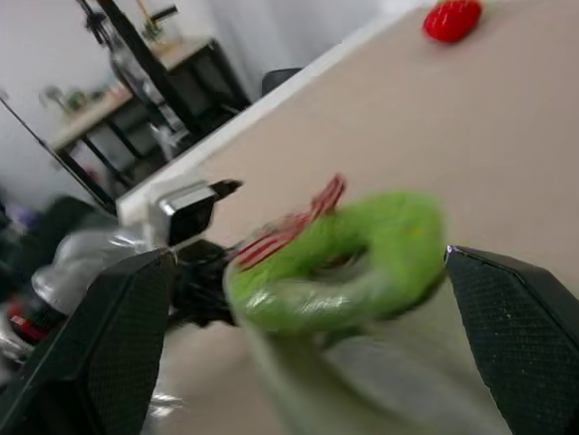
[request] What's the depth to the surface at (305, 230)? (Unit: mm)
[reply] 214 mm
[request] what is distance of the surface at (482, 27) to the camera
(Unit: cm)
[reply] 62.6 cm
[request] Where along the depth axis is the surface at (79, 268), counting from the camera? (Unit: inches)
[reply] 12.3 in
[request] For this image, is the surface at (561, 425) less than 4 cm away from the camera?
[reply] No
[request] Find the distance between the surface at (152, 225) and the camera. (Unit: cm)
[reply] 27.3 cm
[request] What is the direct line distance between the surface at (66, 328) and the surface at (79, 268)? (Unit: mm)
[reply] 286 mm
